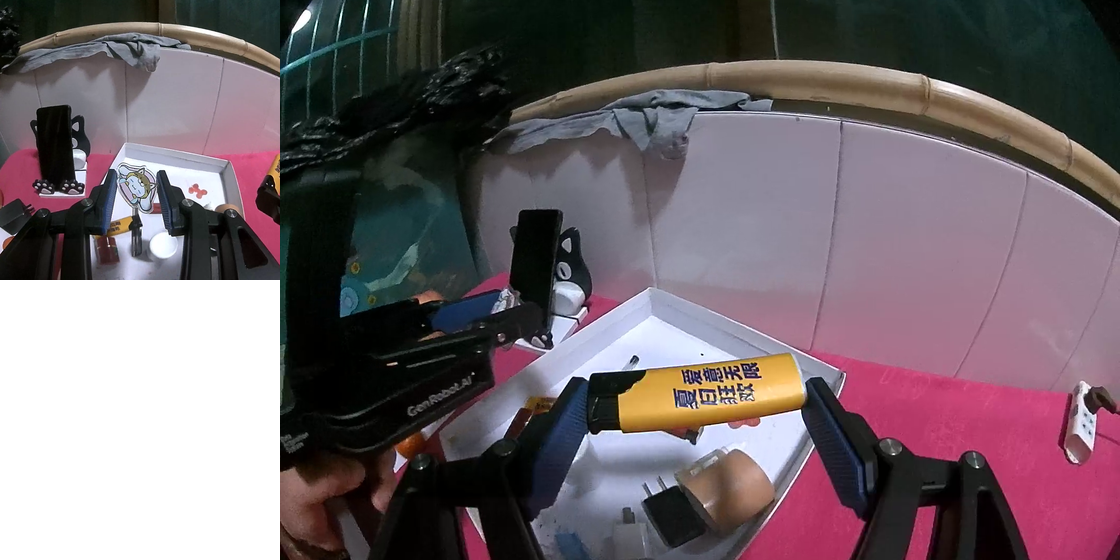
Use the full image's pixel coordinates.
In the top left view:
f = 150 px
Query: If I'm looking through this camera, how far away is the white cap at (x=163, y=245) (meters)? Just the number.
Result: 0.145
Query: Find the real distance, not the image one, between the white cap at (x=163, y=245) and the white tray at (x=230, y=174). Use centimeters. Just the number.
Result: 22.0
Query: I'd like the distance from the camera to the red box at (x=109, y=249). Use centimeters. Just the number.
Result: 16.2
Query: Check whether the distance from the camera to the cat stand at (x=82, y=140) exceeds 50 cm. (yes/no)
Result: No.
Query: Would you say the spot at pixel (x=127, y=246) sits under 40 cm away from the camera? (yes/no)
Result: Yes.
